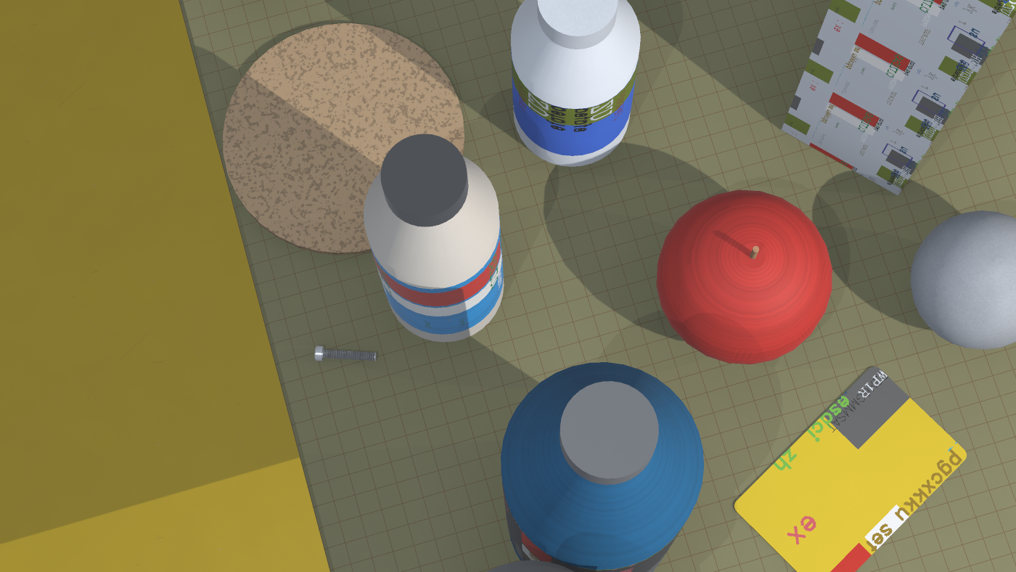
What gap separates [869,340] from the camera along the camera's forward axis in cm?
77.6

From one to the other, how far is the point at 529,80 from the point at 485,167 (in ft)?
0.287

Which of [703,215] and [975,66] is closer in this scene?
[975,66]

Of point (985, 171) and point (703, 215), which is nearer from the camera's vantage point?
point (703, 215)

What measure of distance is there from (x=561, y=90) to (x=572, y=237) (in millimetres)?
95

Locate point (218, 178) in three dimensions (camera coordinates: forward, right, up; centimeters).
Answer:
(149.6, -23.5, 8.8)

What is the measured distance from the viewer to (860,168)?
0.786 m

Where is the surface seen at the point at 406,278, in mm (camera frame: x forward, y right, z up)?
(682, -38, 3)

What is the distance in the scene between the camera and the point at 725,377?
773 mm

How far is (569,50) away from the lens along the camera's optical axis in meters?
0.696

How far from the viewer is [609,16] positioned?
682mm

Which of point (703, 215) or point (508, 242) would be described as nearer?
point (703, 215)

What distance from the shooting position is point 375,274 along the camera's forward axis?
0.786m

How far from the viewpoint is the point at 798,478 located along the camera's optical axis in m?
0.761

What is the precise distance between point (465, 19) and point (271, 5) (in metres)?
0.086

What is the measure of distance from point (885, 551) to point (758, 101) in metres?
0.200

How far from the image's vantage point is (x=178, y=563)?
4.654ft
